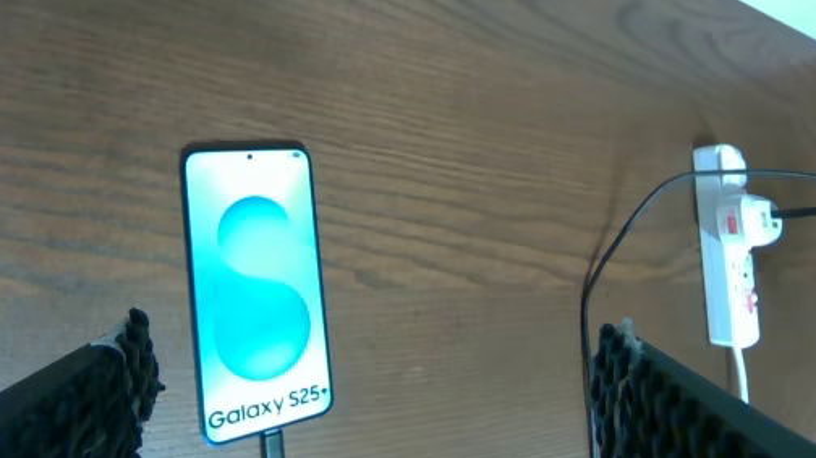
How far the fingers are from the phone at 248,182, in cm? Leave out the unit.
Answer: 21.9
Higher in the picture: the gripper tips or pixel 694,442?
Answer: the gripper tips
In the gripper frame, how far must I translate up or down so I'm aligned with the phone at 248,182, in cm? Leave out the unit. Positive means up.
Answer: -6.3
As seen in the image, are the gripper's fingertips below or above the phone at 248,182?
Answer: below
